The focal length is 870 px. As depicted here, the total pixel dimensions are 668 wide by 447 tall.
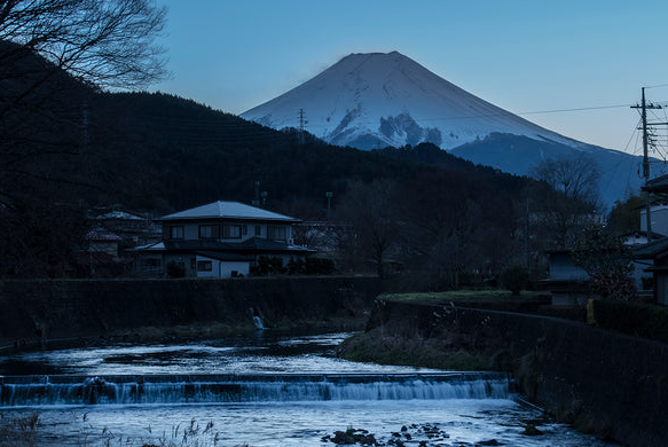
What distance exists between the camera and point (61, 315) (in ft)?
127

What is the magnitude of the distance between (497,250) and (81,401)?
113ft

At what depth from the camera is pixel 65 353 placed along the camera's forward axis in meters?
30.9

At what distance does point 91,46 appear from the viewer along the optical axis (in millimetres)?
25085

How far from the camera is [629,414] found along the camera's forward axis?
50.5ft

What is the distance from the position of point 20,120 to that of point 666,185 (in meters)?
19.3

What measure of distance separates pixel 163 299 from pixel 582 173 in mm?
33492

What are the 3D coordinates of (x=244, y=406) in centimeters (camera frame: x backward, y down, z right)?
(-1982, 416, -202)

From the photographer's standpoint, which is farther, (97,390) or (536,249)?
(536,249)

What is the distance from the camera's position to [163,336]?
128 ft

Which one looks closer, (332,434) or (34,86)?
(332,434)

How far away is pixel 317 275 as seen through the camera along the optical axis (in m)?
51.5

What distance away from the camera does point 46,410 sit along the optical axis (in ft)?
62.5

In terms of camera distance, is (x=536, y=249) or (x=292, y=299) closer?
(x=292, y=299)

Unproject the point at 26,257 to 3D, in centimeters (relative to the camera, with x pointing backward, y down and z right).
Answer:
(-2501, 97, -859)

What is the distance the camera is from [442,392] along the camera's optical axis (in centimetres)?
2088

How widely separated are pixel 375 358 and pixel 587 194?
37734mm

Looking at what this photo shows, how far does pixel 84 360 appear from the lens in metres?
28.4

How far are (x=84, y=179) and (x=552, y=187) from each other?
149 feet

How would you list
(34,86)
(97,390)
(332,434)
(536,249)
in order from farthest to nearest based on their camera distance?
(536,249) → (34,86) → (97,390) → (332,434)

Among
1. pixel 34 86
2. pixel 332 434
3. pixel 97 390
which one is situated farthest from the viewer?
pixel 34 86

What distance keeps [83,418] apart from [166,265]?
127 feet

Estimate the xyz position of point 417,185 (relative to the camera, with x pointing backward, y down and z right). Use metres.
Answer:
(-66.38, -2.90, 6.39)
